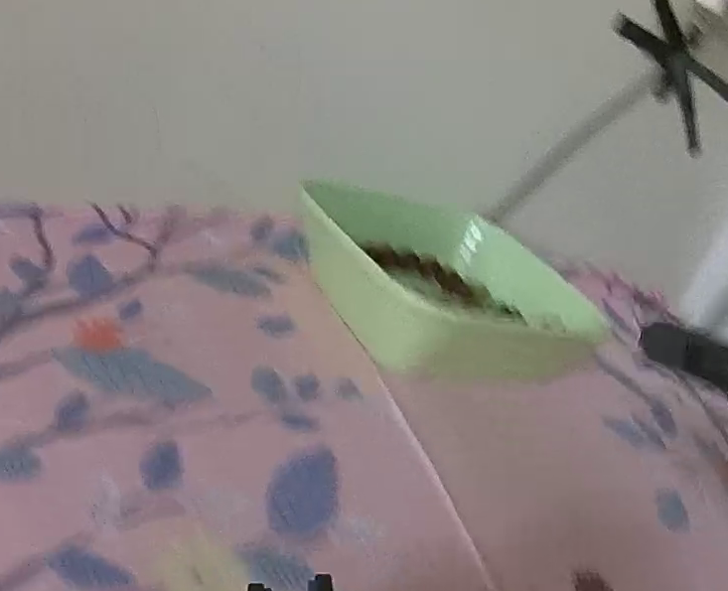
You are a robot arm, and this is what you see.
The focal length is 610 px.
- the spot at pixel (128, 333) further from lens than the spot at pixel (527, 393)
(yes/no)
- no
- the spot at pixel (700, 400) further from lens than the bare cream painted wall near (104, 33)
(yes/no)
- yes
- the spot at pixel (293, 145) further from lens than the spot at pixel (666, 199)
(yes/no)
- no
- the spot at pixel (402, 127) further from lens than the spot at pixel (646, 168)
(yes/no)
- no
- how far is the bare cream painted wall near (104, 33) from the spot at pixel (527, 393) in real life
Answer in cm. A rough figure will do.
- 33cm
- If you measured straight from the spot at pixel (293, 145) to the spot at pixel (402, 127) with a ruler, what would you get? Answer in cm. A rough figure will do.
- 8cm
